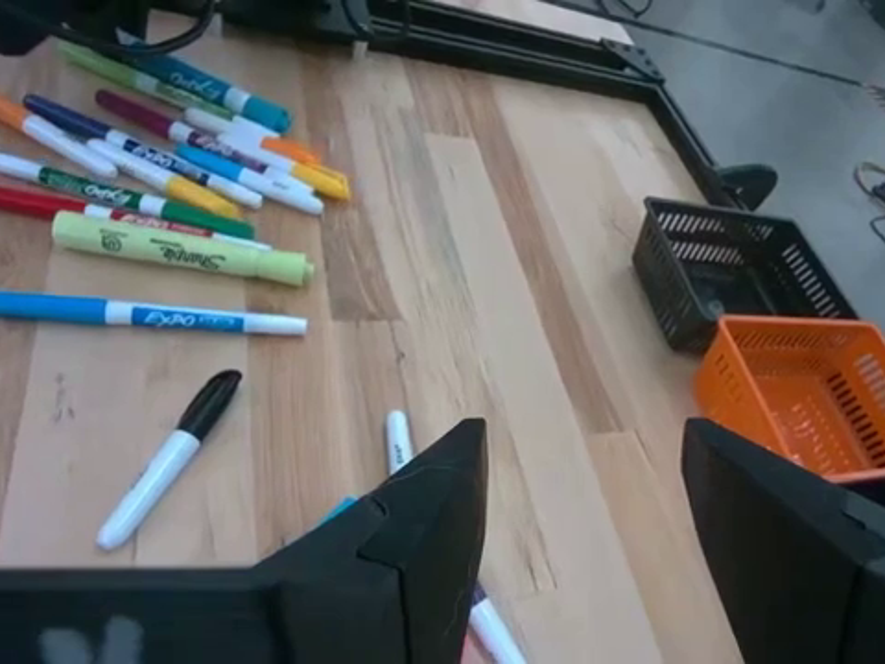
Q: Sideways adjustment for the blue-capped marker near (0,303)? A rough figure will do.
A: left 25 cm
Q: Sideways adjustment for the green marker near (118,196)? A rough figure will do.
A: left 23 cm
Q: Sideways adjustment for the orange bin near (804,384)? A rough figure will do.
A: right 20 cm
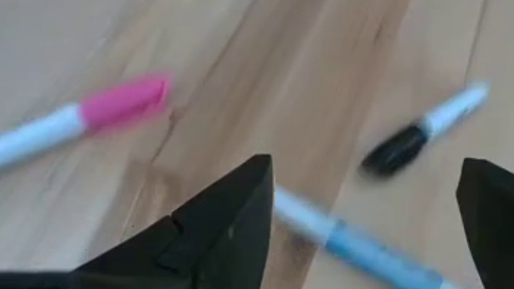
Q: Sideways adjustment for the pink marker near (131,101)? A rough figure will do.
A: left 9 cm
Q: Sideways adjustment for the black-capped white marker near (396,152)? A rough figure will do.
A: right 2 cm
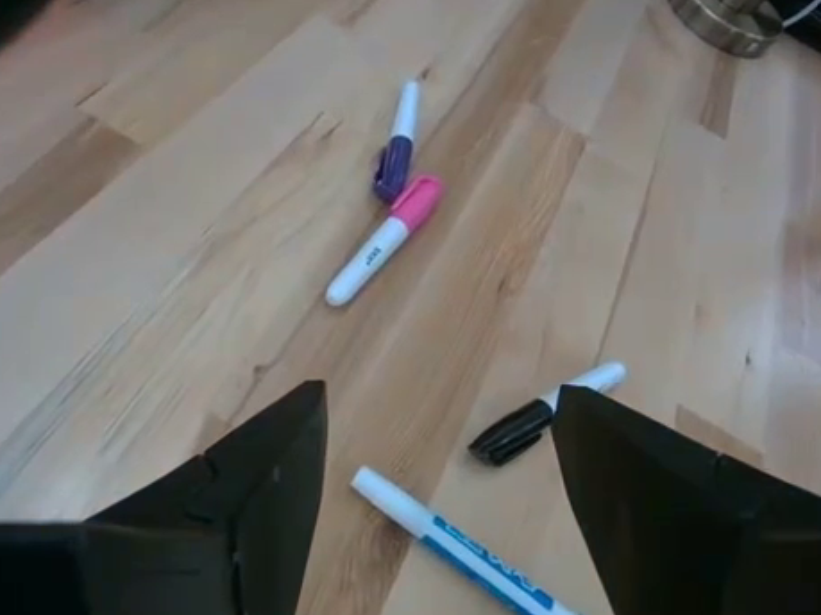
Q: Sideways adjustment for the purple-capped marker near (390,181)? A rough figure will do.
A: left 1 cm
